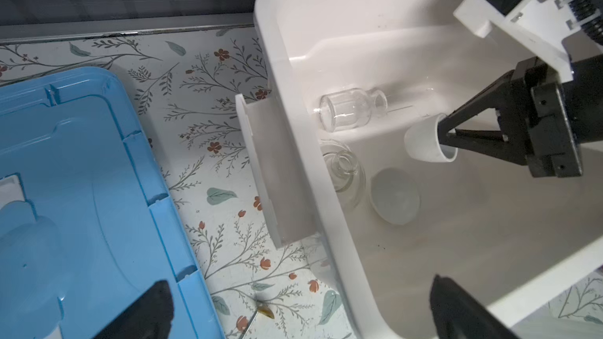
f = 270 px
How far off are the gripper fingertips from the white bin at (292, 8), in cm? 18.0
How far must the fingertips go to be at the blue lid, in cm? 29.5
Please estimate the fingertips' distance from the white dish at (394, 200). (in cm) 25.4
